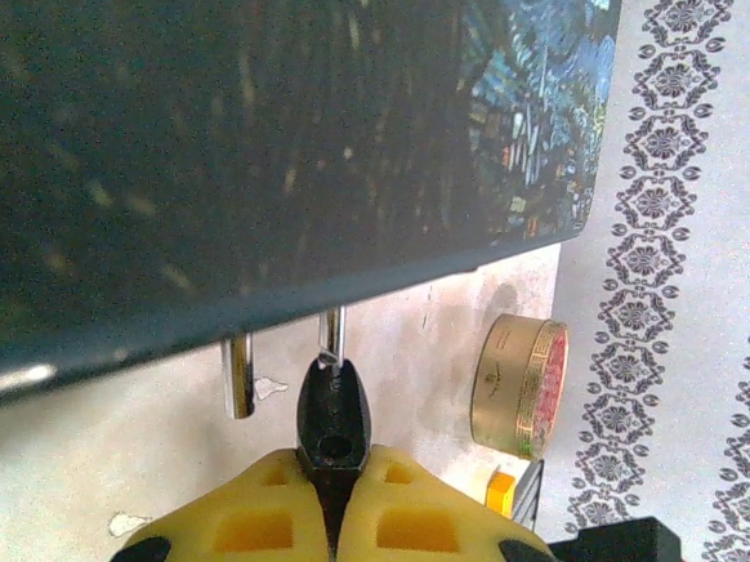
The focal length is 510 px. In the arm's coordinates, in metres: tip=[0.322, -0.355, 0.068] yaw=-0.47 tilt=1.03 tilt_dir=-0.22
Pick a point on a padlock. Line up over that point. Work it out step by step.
Padlock: at (335, 420)
Where the gripper would land: (154, 415)
Error right in the image: about -0.003 m
Error up in the image: about 0.014 m
Image right, in the arm's axes = (cos(yaw), sin(yaw)) = (cos(-0.47), sin(-0.47)) = (0.892, -0.453)
Image up, in the arm's axes = (-sin(yaw), cos(yaw)) = (0.453, 0.892)
Move = error right * image right + error up * image up = -0.003 * (0.892, -0.453) + 0.014 * (0.453, 0.892) = (0.004, 0.014) m
New position = tip + move = (0.322, -0.355) + (0.004, 0.014) = (0.326, -0.341) m
Distance to move = sqrt(0.004^2 + 0.014^2) = 0.015 m
Lined up already (within 0.02 m)? 0.015 < 0.02, so yes
